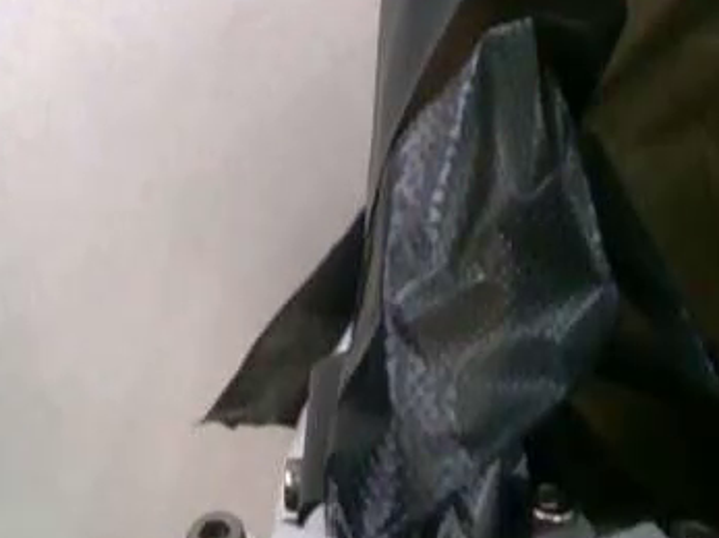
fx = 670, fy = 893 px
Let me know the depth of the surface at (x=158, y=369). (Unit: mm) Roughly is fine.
Roughly 417 millimetres
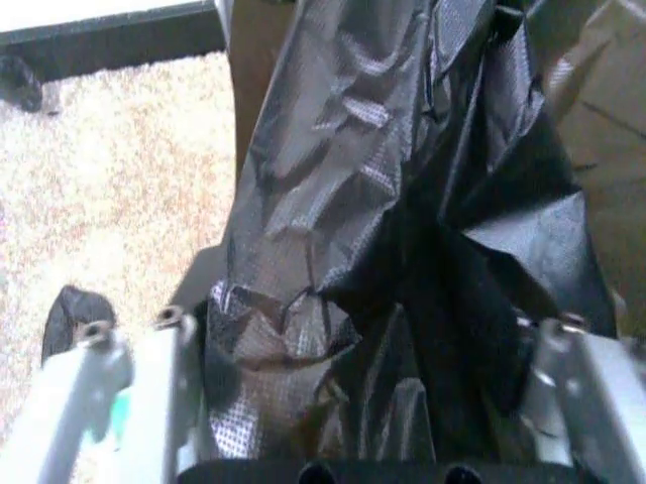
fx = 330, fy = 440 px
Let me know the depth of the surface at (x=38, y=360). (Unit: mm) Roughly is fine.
Roughly 299 millimetres
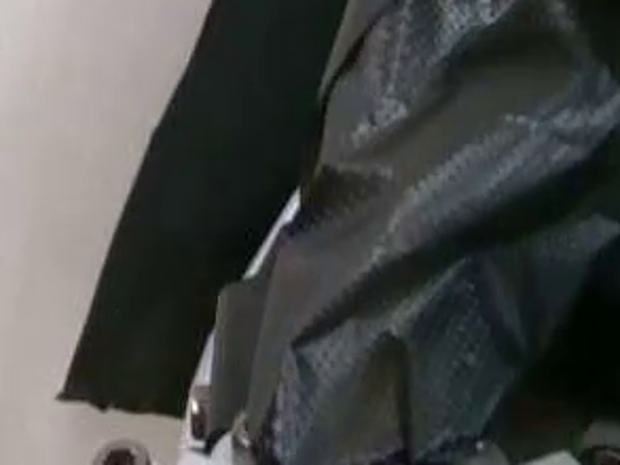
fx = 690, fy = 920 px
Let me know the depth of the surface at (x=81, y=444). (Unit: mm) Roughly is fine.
Roughly 422 millimetres
